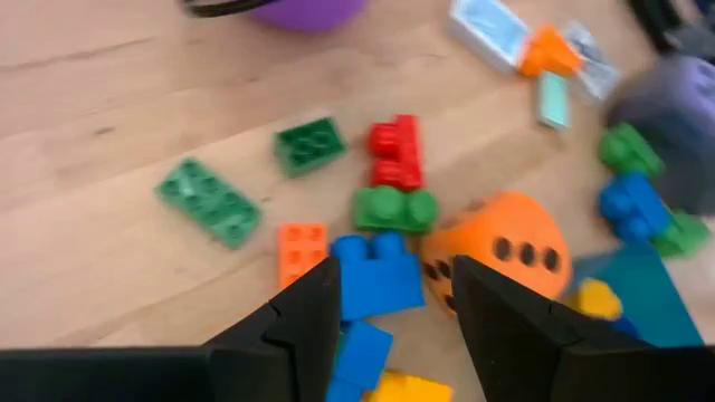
Operator: depth from camera for the blue brick @ (374, 283)
Robot: 253 mm.
Operator: Tell me the distance between the camera and the orange die @ (504, 256).
Robot: 244 mm.
Operator: Report the depth value at the spot at (93, 75).
Robot: 248 mm.
Operator: Could you check which is nearer to the camera, the spot at (106, 284) or the spot at (628, 265)?
Robot: The spot at (106, 284).
Operator: the depth at the spot at (469, 133)?
Robot: 368 mm.
